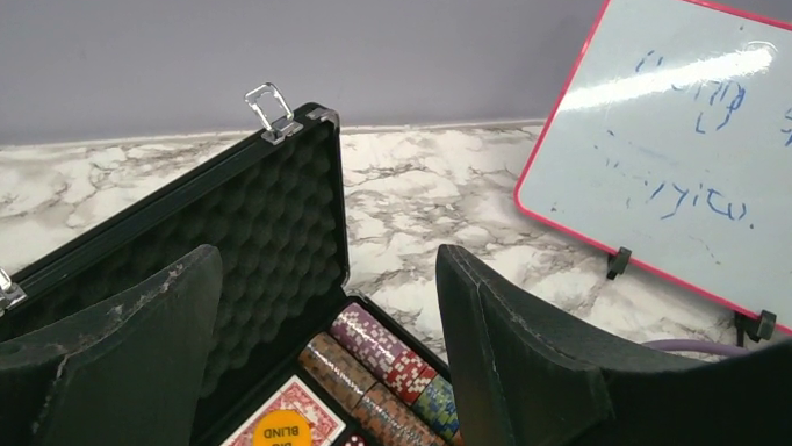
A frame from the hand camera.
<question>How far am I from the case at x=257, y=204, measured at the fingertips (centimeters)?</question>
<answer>23.6 centimeters</answer>
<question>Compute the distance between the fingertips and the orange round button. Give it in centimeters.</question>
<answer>32.7 centimeters</answer>
